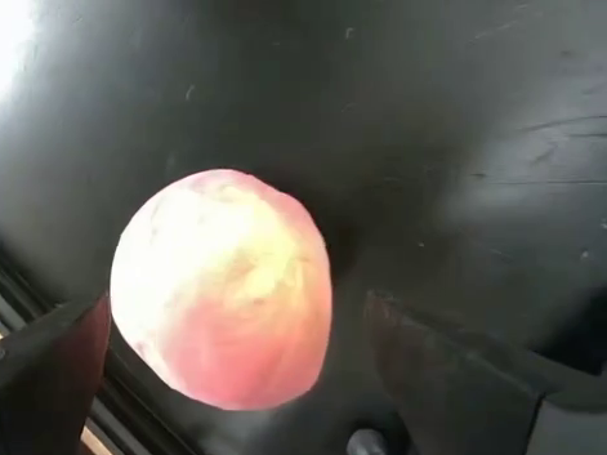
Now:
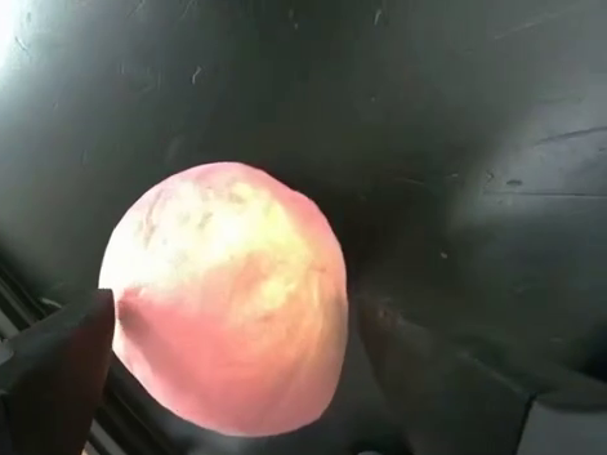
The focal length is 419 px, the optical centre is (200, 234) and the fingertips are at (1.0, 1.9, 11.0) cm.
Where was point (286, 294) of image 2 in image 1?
[274, 281]
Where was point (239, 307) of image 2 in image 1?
[232, 294]
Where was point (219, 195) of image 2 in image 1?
[213, 198]
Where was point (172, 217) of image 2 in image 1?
[170, 220]
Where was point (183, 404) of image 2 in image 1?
[188, 382]
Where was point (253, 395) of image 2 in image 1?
[247, 368]
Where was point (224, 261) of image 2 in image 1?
[218, 256]
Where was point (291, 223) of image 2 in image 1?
[278, 220]
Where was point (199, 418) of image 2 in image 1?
[203, 394]
